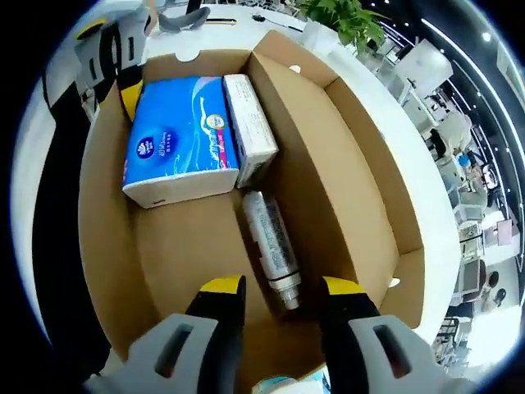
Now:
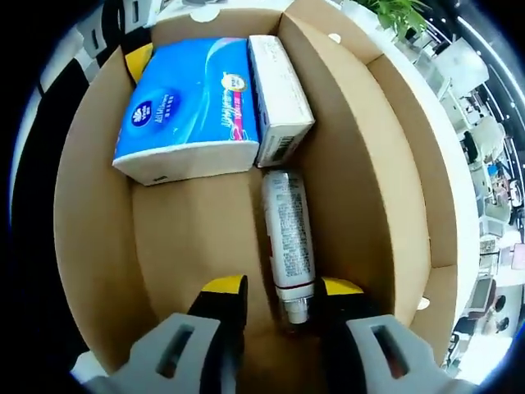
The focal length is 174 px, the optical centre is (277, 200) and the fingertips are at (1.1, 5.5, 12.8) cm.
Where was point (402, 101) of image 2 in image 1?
[355, 118]
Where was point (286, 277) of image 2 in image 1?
[276, 270]
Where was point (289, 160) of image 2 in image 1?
[262, 180]
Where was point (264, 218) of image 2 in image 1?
[249, 229]
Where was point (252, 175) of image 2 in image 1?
[233, 195]
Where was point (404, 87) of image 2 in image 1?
[356, 105]
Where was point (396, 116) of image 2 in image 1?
[351, 133]
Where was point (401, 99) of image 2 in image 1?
[354, 117]
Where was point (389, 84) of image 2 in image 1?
[344, 105]
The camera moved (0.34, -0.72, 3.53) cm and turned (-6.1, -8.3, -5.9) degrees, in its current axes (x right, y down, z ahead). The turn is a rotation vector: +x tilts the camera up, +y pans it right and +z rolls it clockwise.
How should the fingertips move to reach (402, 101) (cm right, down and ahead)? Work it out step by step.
Same point in image 1: (355, 118)
Lens distortion: too large to triangulate
Depth by eye: about 14.8 cm
Right of the camera: about 15.7 cm
Down from the camera: about -12.5 cm
Offset = (right, down, depth) - fingertips = (15.7, -12.5, 14.8) - (1.1, 5.5, 12.8) = (14.6, -18.0, 2.0) cm
Between the fingers? no
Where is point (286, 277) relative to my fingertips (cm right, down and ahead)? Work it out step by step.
Same point in image 1: (276, 270)
Lens distortion: small
Corrected for the turn = (276, 270) rotated by (6.1, 8.3, 5.9) degrees = (295, 250)
Disparity in y = 250 - 277 = -27 px
Pixels from centre = 250 - 200 = 50 px
Depth = (focal length * move down - pixels from centre * move ahead) / disparity = (174 * (-0.72) - 50 * 3.53) / (-27) = (-125.28 - 176.5) / (-27) = -301.78 / (-27) = 11.2 cm
Right of the camera: about 0.7 cm
Down from the camera: about 5.2 cm
Offset = (right, down, depth) - fingertips = (0.7, 5.2, 11.2) - (1.1, 5.5, 12.8) = (-0.4, -0.3, -1.6) cm
Between the fingers? yes
